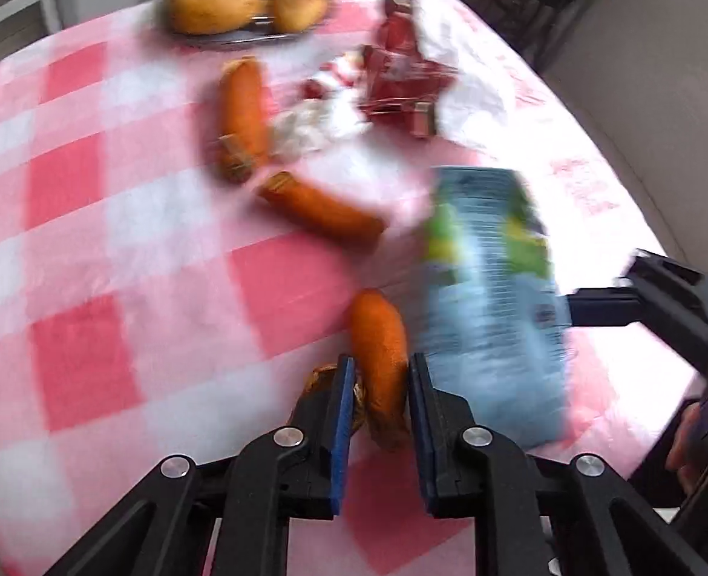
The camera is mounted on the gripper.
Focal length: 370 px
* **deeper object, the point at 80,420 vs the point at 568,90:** The point at 568,90.
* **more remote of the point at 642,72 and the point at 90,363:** The point at 642,72.
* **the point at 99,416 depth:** 0.146 metres.
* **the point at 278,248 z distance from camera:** 0.198 metres.
